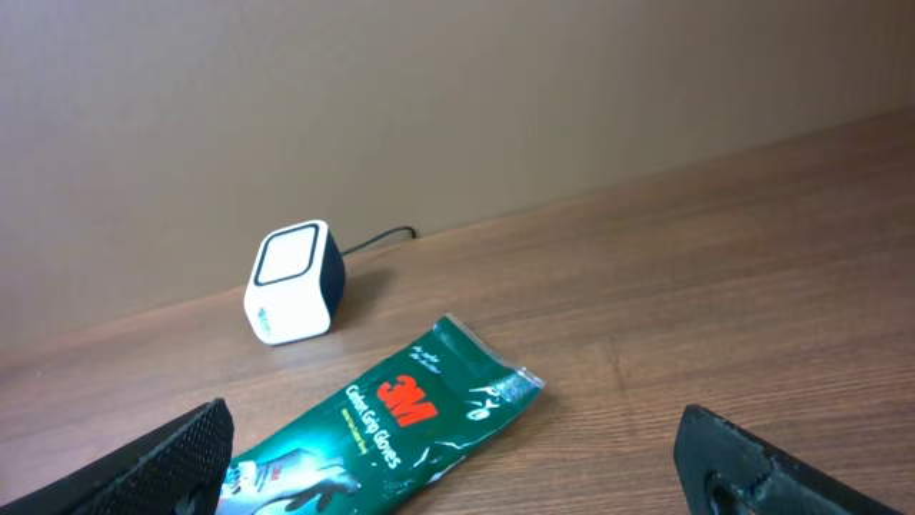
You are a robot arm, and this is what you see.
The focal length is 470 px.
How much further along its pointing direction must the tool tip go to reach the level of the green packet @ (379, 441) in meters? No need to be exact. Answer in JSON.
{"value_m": 0.16}
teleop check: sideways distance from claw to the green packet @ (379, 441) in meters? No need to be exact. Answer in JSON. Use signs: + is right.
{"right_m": -0.05}
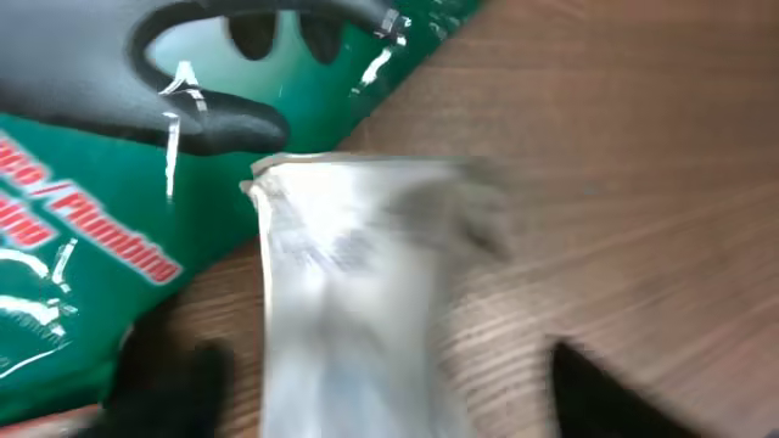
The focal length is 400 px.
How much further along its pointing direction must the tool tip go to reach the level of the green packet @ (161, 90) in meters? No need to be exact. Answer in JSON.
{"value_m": 0.04}
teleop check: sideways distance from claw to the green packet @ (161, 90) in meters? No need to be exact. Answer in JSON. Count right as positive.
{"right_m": -0.06}
